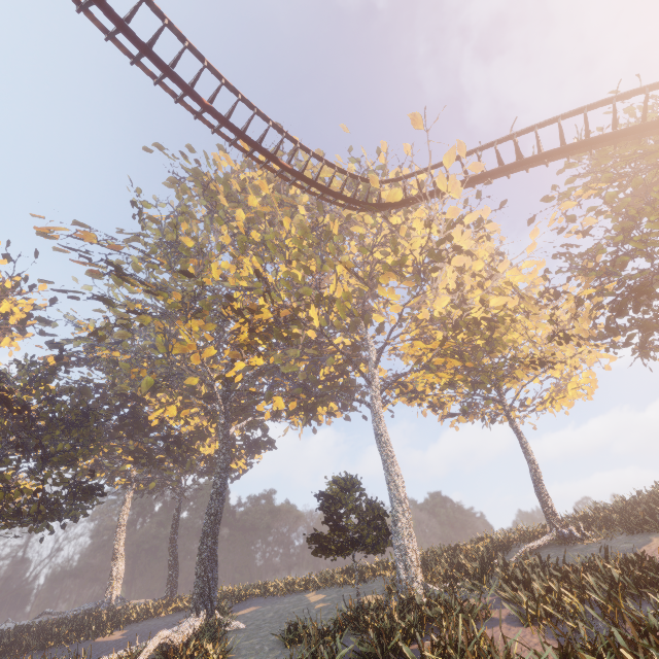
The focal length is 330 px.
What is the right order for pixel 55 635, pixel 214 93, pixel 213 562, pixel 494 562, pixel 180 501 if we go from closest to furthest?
pixel 214 93 < pixel 494 562 < pixel 213 562 < pixel 55 635 < pixel 180 501

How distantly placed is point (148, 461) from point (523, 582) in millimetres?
32466

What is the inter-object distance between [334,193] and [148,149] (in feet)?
76.3

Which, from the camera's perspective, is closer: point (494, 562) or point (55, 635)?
point (494, 562)

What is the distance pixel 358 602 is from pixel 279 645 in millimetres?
4420

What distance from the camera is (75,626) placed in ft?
83.9

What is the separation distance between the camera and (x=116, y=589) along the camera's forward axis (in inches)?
1347

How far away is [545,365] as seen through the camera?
21609 mm

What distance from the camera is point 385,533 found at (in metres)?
18.0

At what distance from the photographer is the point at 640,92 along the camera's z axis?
42.7ft

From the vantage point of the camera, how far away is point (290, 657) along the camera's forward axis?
10.9 metres

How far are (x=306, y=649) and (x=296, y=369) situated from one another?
14908 millimetres

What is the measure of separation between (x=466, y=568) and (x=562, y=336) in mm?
15104

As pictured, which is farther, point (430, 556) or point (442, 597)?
point (430, 556)

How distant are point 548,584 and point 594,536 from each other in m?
7.96

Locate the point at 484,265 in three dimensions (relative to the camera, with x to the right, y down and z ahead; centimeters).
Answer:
(1229, -510, 2612)

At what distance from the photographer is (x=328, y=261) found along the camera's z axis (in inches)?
755

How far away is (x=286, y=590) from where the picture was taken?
82.3ft

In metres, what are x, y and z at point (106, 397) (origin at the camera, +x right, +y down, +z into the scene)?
(-23.38, 7.18, 34.56)

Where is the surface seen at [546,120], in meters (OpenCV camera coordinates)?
(9.96, -9.59, 15.15)

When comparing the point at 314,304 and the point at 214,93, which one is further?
the point at 314,304

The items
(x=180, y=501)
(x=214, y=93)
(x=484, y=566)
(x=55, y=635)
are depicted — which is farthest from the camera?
(x=180, y=501)

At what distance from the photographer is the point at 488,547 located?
22.5m
